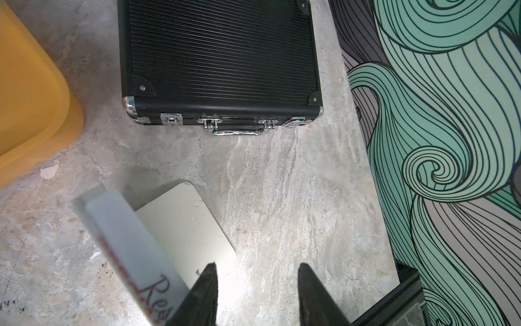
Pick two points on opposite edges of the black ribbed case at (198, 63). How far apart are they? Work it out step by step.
Actual size: about 29.2 cm
Edge pixels: (120, 63), (316, 63)
Apparent size = 316 - 120 = 196 px
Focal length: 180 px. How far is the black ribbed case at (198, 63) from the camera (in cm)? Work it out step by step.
Distance = focal length * actual size / apparent size = 180 * 29.2 / 196 = 26.8 cm
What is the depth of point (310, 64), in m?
0.318
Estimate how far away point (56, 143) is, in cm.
20.0
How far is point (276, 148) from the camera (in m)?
0.351
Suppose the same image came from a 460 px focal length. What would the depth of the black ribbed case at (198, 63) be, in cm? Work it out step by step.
Distance = focal length * actual size / apparent size = 460 * 29.2 / 196 = 68.5 cm
